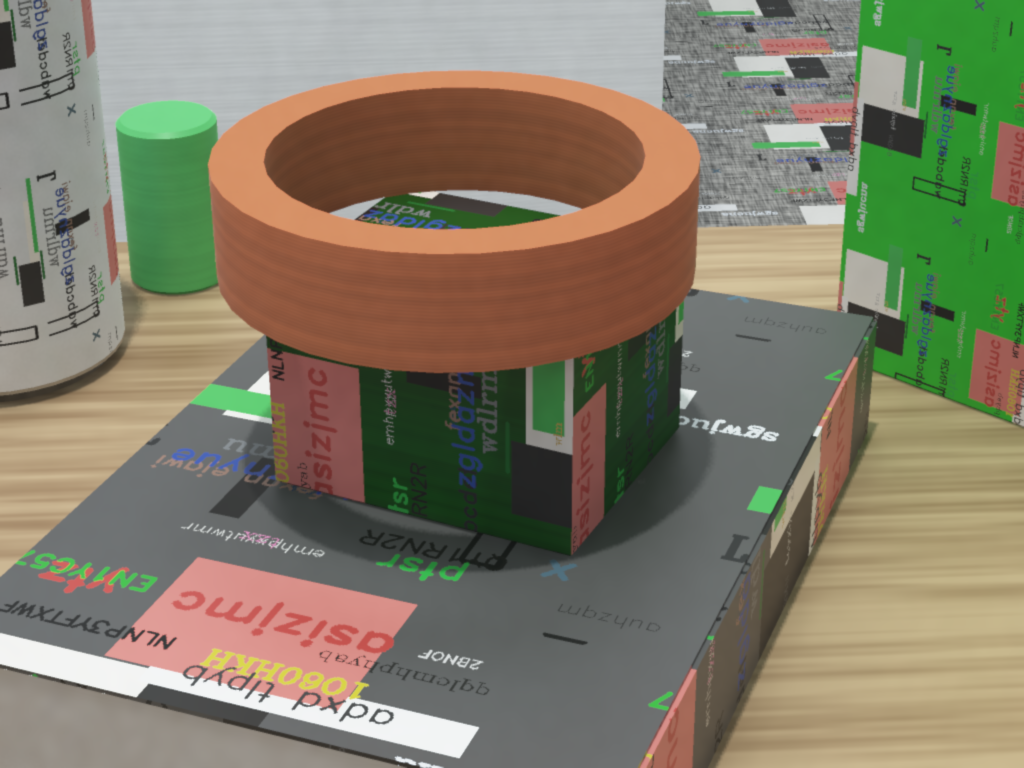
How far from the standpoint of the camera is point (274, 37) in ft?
5.351

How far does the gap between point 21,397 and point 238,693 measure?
0.190 metres

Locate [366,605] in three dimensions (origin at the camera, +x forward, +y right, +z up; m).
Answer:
(0.398, -0.028, -0.043)

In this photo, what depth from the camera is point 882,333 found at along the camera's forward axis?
54.4 centimetres

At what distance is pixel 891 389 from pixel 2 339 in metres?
0.230

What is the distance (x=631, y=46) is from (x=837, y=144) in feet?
3.436

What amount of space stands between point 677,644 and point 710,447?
0.075 m

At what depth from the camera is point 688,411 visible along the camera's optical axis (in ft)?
1.526

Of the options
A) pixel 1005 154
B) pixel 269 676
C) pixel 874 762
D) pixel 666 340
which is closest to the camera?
pixel 269 676

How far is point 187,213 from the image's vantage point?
583 millimetres

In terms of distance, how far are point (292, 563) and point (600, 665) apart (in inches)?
2.72

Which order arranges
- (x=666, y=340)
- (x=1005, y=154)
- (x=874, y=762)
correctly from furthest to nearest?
(x=1005, y=154)
(x=666, y=340)
(x=874, y=762)

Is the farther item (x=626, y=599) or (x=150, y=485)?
(x=150, y=485)

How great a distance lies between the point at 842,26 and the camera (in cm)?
306.3

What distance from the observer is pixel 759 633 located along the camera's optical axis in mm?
432

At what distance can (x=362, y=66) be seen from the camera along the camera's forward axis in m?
1.646

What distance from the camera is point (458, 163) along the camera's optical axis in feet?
1.493

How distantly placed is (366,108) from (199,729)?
0.467ft

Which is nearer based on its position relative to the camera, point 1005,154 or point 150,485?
point 150,485

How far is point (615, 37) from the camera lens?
5.398 ft

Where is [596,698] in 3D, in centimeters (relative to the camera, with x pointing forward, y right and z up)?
(37.1, 1.5, -5.6)

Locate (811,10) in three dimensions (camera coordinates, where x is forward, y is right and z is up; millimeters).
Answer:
(3131, 453, 565)
